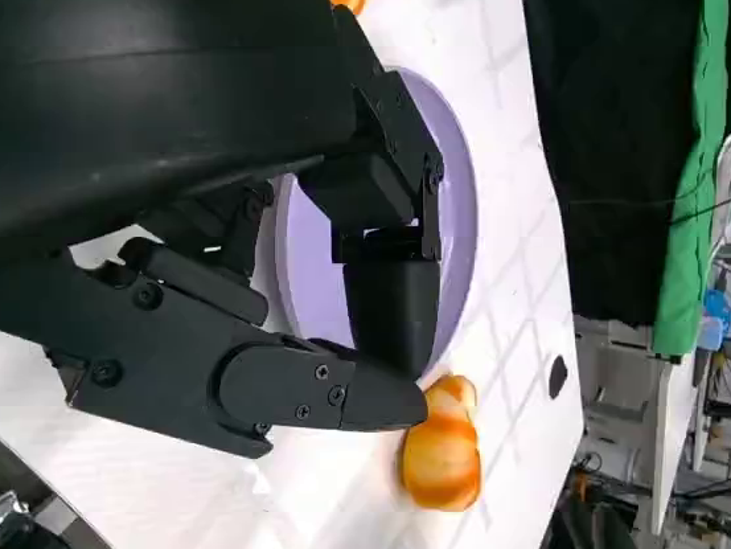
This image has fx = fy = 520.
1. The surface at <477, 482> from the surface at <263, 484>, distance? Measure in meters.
approximately 0.170m
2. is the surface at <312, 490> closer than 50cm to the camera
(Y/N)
Y
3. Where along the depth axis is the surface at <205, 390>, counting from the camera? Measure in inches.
approximately 3.1in
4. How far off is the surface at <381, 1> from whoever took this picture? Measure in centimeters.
approximately 31.3cm
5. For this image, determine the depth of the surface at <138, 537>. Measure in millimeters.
approximately 228mm
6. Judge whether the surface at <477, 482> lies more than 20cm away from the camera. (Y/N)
Y
